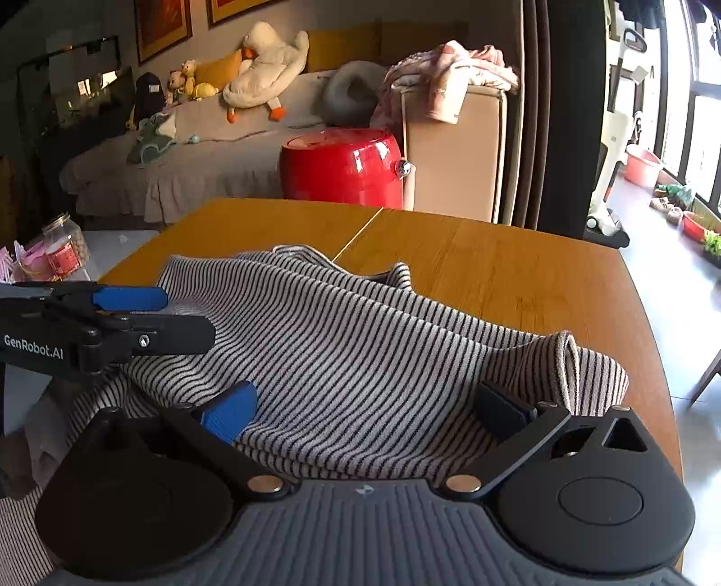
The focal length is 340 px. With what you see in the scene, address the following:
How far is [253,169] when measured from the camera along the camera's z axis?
3.214 feet

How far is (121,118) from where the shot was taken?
1.83 metres

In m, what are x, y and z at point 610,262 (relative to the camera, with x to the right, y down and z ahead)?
(0.241, -0.043, 0.262)

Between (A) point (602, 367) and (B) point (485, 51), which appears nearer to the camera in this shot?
(A) point (602, 367)

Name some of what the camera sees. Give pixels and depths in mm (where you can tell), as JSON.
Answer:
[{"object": "red drum stool", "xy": [343, 167], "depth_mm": 570}, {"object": "table", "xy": [518, 280], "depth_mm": 249}, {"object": "plush duck", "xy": [266, 68], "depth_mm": 1330}, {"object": "jar", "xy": [66, 248]}]

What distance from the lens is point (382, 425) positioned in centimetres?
13.3

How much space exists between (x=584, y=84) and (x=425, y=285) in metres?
1.17

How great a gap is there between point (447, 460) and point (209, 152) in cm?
153.5

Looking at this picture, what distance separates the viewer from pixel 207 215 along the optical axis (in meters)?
0.41

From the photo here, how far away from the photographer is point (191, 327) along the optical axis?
145 millimetres

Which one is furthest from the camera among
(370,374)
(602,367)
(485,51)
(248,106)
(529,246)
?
(248,106)

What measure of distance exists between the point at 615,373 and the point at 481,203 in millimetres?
733

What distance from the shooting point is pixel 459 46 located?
603 millimetres

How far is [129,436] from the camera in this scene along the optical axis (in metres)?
0.06

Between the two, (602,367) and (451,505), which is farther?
(602,367)

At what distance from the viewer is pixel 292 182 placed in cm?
60.3

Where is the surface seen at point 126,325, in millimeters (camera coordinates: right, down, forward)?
(-100, 8, 116)

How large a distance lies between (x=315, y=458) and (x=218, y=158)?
49.85 inches
